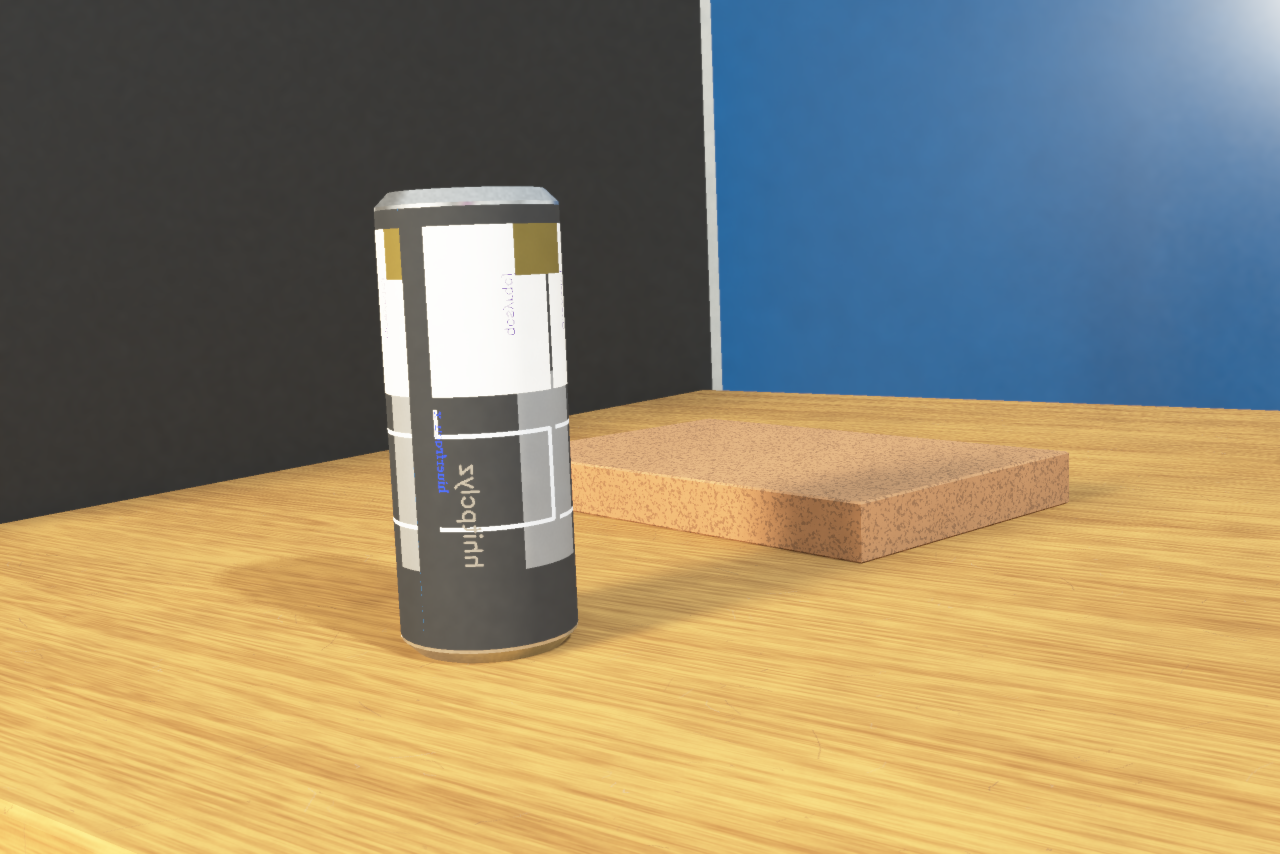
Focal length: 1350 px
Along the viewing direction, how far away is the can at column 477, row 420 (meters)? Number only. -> 0.373
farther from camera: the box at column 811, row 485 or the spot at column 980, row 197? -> spot at column 980, row 197
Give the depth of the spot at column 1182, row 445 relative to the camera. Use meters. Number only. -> 0.723
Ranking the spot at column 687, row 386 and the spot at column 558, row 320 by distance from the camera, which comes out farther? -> spot at column 687, row 386
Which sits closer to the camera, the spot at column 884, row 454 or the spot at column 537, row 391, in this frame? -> spot at column 537, row 391
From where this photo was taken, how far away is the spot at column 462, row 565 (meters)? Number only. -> 0.379
